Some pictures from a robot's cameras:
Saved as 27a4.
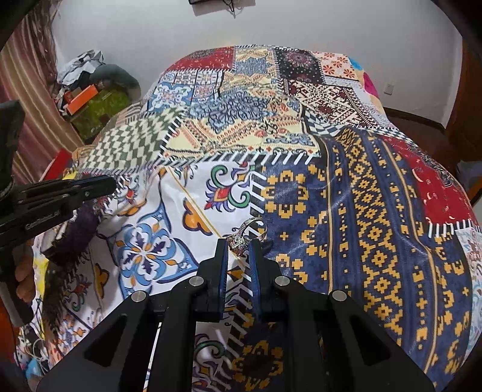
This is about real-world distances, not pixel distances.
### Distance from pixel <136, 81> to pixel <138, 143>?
About 1575 mm.

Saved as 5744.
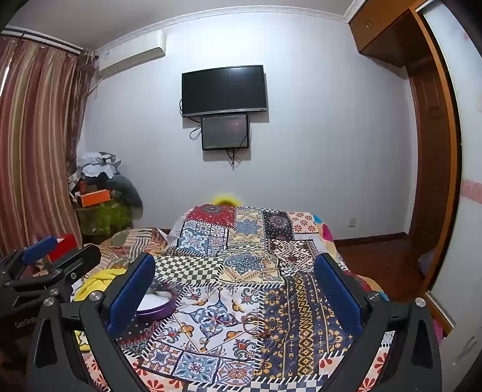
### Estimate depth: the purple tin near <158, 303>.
About 356 mm.

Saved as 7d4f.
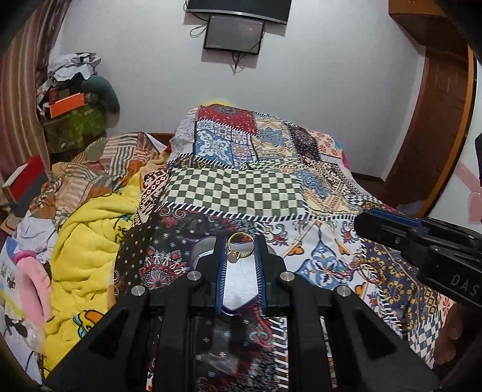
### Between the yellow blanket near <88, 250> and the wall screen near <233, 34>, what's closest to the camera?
The yellow blanket.

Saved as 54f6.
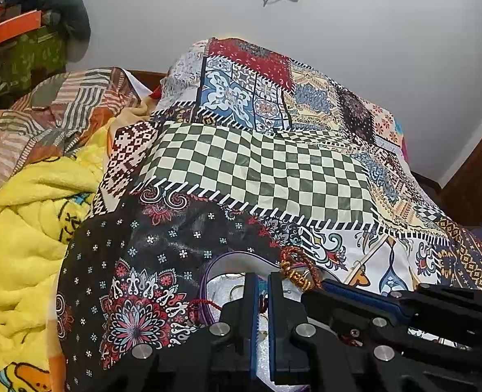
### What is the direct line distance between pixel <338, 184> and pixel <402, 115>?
About 1707 mm.

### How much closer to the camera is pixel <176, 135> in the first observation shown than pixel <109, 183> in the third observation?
354 mm.

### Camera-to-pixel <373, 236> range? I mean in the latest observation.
About 240 mm.

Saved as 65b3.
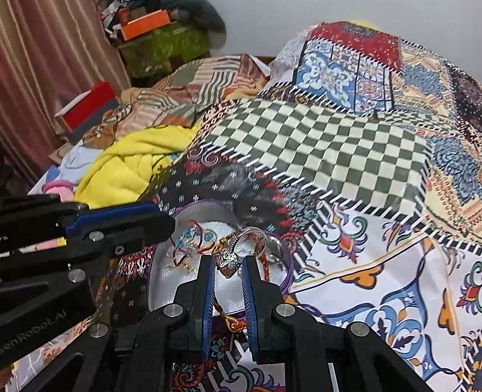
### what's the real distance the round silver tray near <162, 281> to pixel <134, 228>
About 59 mm.

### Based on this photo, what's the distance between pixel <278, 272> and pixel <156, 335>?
About 101 mm.

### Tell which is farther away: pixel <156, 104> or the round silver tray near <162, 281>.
Pixel <156, 104>.

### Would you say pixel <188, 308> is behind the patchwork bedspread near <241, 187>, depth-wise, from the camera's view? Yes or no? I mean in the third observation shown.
No.

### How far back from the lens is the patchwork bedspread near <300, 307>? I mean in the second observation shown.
About 348 mm.

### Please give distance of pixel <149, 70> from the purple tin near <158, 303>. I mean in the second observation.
About 2082 mm.

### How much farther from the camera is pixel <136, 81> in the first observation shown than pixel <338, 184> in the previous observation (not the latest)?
971 mm.

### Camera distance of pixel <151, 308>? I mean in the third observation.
About 62 mm.

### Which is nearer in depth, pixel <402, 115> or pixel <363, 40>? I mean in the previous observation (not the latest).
Pixel <363, 40>.

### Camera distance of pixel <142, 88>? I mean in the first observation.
About 1321 mm.

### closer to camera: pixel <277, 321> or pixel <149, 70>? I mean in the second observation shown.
Pixel <277, 321>.

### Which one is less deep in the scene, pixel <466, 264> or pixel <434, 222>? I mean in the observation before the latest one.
Pixel <466, 264>.

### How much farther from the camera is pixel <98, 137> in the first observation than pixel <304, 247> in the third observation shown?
598 mm.

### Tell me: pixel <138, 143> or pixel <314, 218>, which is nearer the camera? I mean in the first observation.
Pixel <314, 218>.

